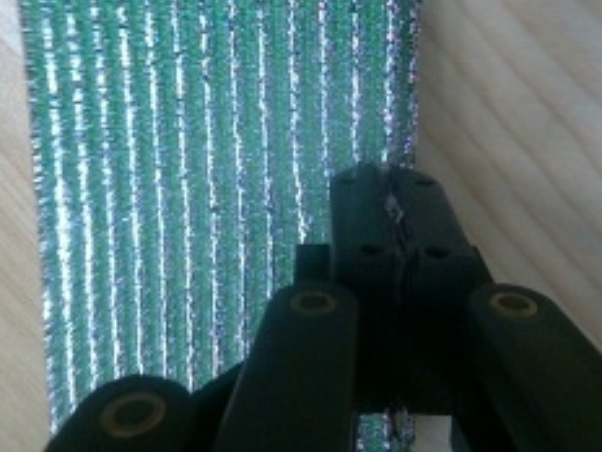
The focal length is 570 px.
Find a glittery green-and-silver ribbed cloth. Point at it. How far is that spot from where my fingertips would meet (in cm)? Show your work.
Where the fingertips would meet: pixel (368, 222), depth ≈ 11.2 cm
Glittery green-and-silver ribbed cloth: pixel (219, 35), depth ≈ 10.9 cm
Ahead = object depth − fingertip depth = 10.9 − 11.2 = -0.3 cm
Right of the fingertips ≈ -2.9 cm
Down from the fingertips ≈ -3.6 cm
Total distance = √(ahead² + right² + down²) = √((-0.3)² + (-2.9)² + (-3.6)²) = 4.6 cm
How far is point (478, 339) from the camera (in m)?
0.069
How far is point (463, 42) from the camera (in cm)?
12.2
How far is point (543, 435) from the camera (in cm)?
5.3
